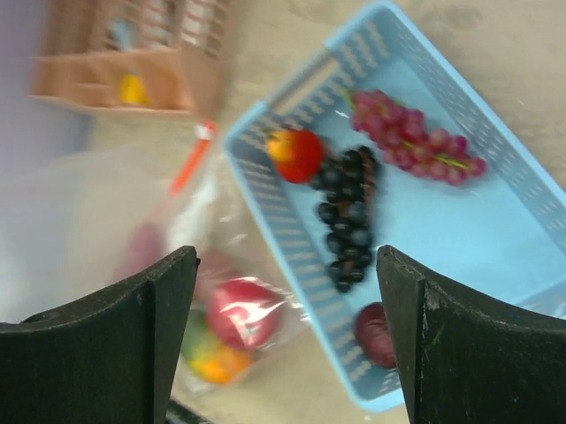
point 196,398 depth estimate (inches): 18.0
nearer the camera, point 196,326 or point 47,78: point 196,326
lens-to-point 175,379 distance (inches): 18.8
camera-nearest of point 233,42 and point 125,348: point 125,348
3D distance between point 47,78 and point 175,379 (inches): 20.8
measured depth of point 472,296 (inches): 3.5
